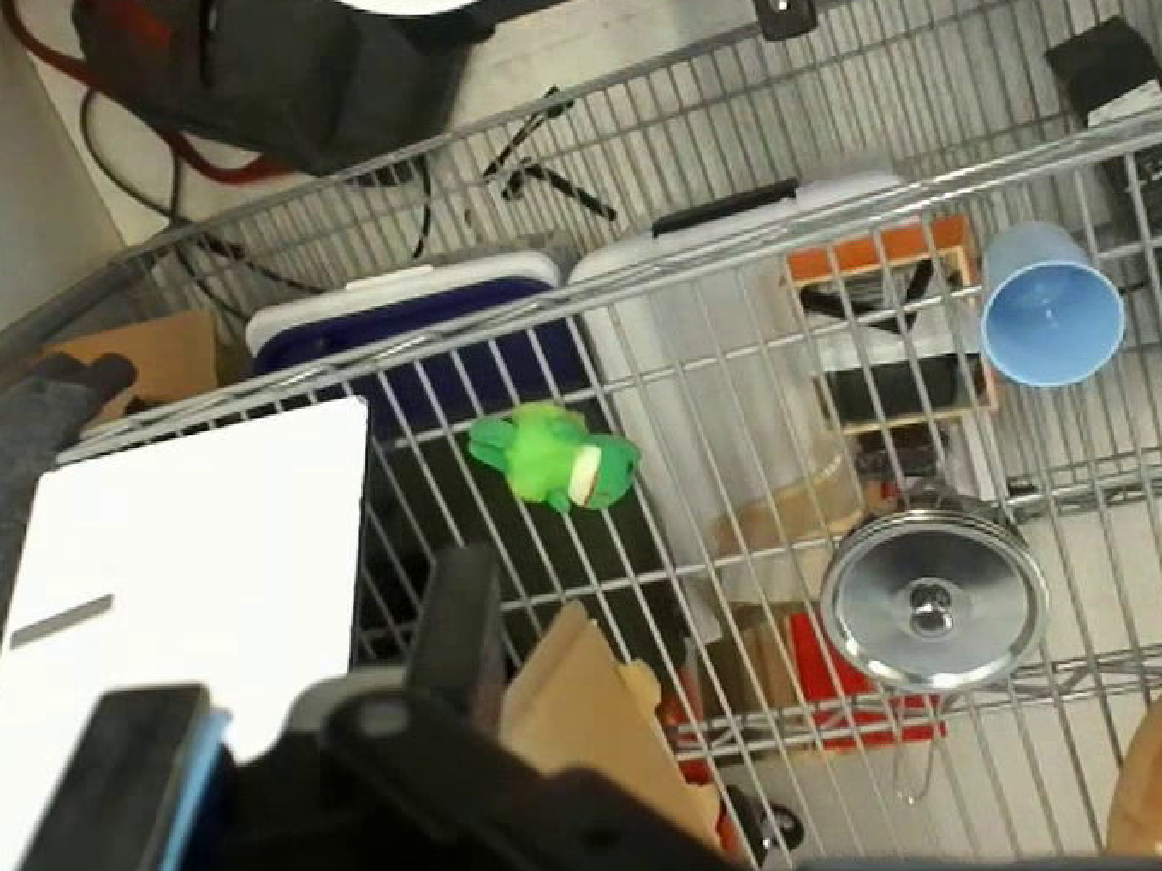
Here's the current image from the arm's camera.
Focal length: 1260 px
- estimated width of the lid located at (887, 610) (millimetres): 101
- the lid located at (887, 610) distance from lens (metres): 0.585
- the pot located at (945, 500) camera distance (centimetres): 56.7
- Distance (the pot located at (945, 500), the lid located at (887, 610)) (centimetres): 5.9
